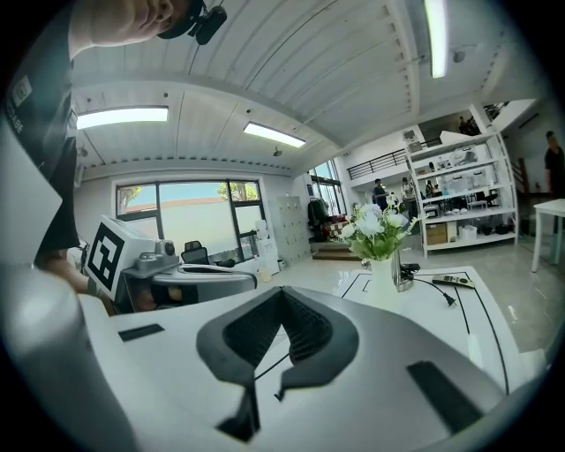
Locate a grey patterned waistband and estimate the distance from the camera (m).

Can't see any grey patterned waistband

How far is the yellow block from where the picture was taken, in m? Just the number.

Not found

How far away from the viewer does the vase sit, in m? Just the number.

0.28

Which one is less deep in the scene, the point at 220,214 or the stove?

Stove not visible

